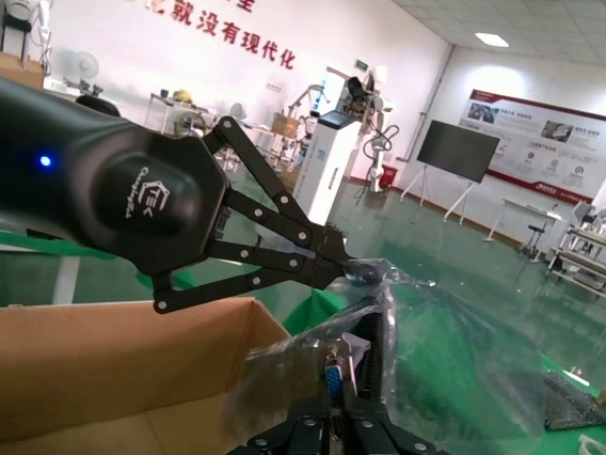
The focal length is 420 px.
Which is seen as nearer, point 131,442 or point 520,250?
point 131,442

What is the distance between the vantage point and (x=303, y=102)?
23.990 feet

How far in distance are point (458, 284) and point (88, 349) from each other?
14.397ft

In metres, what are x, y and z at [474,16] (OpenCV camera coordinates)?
(2.825, -3.478, 6.867)

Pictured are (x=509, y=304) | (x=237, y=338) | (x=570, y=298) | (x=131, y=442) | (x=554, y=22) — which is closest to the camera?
(x=131, y=442)

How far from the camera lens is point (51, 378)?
0.437m

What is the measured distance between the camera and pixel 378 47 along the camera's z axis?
25.514 feet

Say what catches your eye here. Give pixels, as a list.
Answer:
- graphics card [335, 383]

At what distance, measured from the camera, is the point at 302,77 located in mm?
7164

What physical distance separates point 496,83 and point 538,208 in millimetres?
2411

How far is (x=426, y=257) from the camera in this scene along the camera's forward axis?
4895mm

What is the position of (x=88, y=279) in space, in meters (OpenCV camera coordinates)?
(-1.086, 0.262, 2.118)

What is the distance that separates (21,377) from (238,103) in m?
6.676

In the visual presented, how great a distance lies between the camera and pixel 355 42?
24.506ft

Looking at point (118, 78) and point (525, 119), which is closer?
point (118, 78)

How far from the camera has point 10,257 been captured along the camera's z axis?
2.240 m

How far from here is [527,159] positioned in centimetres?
720.5

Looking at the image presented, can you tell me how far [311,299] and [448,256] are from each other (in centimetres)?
450.9
